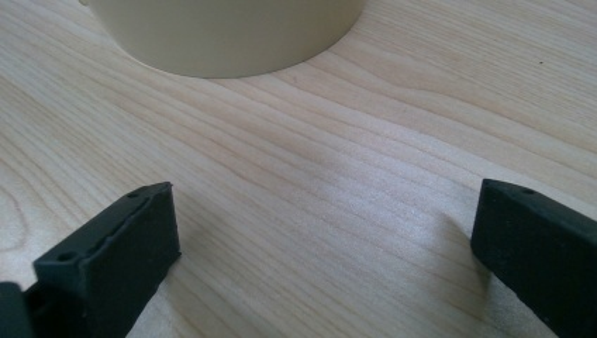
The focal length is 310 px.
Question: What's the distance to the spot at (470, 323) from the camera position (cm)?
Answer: 8.7 centimeters

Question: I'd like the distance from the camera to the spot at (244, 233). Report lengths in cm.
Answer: 9.9 centimeters

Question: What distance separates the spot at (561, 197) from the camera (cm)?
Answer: 10.4 centimeters

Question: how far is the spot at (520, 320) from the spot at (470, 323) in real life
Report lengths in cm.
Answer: 1.4 centimeters

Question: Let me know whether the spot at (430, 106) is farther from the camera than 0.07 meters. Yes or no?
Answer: yes

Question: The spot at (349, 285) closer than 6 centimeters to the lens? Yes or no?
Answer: no

